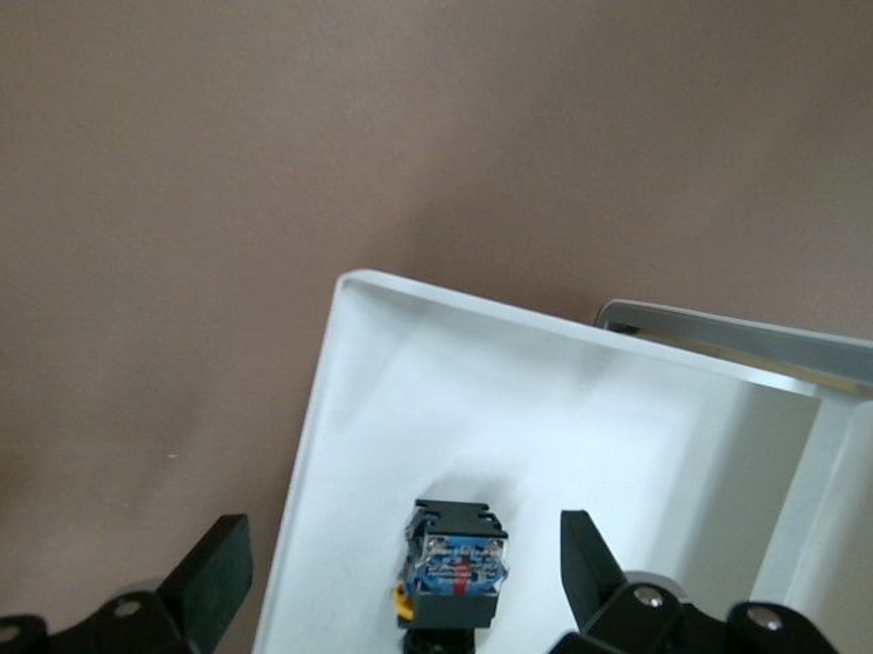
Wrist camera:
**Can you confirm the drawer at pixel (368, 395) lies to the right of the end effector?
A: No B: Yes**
A

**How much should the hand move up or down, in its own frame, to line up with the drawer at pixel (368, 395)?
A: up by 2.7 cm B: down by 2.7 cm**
A

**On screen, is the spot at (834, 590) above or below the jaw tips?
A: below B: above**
A

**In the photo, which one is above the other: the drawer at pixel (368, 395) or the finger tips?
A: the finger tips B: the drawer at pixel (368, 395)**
B

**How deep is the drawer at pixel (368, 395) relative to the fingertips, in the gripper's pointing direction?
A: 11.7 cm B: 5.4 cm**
B

